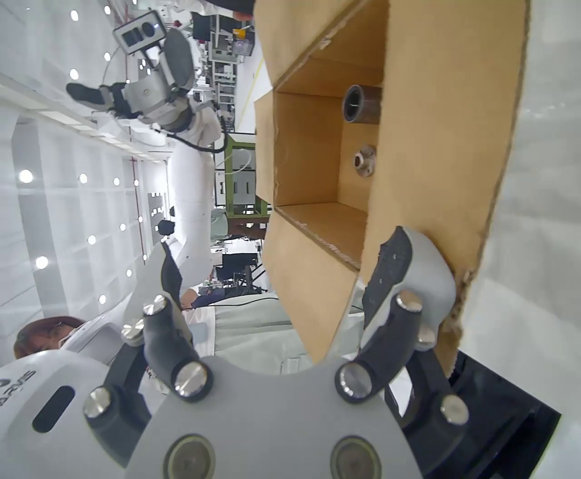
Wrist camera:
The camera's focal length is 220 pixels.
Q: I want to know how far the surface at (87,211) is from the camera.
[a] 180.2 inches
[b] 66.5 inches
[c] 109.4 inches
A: a
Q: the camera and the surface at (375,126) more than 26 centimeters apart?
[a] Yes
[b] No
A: a
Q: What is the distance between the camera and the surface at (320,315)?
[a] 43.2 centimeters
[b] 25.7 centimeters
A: b
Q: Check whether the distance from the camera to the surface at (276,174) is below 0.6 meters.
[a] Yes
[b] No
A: a
